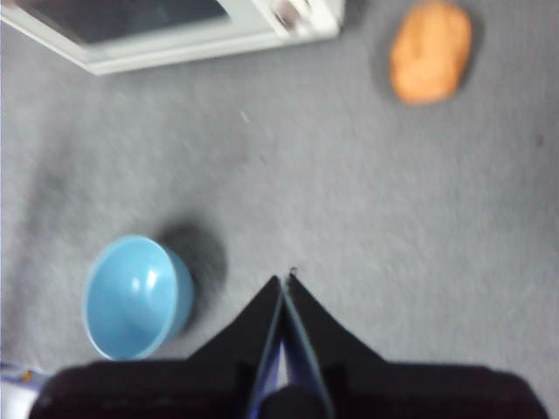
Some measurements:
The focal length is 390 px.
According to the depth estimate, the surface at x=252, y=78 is 453mm from the camera.
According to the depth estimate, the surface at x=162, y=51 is 473mm from the camera.
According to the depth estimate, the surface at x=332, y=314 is 354mm from the camera.
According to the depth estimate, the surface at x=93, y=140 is 553mm from the camera.
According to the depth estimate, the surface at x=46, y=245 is 549mm from the camera.
